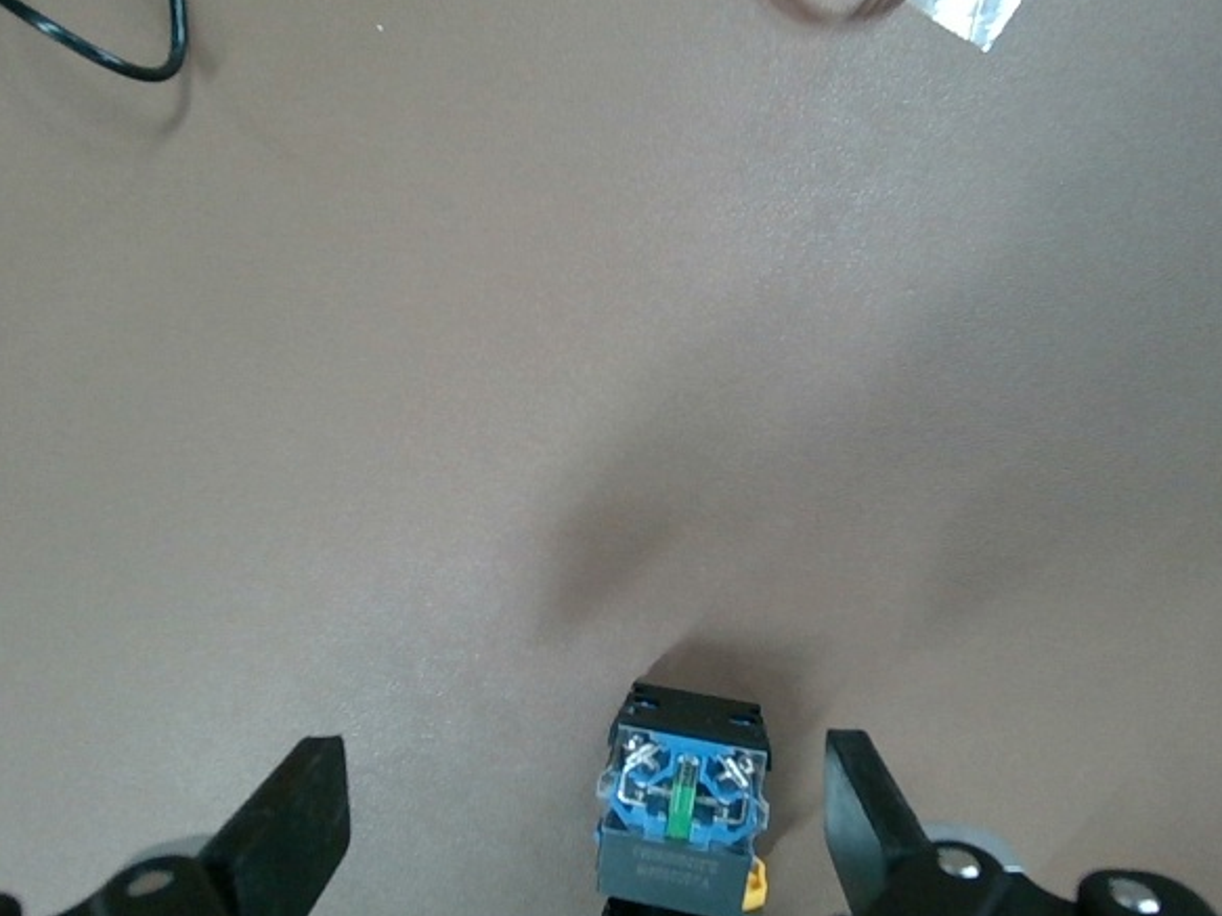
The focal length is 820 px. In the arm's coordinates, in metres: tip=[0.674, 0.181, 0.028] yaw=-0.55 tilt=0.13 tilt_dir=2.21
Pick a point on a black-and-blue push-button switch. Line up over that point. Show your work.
Black-and-blue push-button switch: pixel (682, 810)
Where the gripper would land: (607, 713)
Offset right in the image ~ 0.018 m
Offset up in the image ~ -0.015 m
Image right, in the arm's axes = (cos(yaw), sin(yaw)) = (cos(-0.55), sin(-0.55)) = (0.853, -0.523)
Image up, in the arm's axes = (-sin(yaw), cos(yaw)) = (0.523, 0.853)
Move = offset right * image right + offset up * image up = 0.018 * (0.853, -0.523) + (-0.015) * (0.523, 0.853) = (0.008, -0.022) m
Target = tip + move = (0.674, 0.181) + (0.008, -0.022) = (0.682, 0.159) m
Distance to move = sqrt(0.008**2 + (-0.022)**2) = 0.023 m
Lined up to begin with (within 0.02 m)? 0.023 >= 0.02, so no
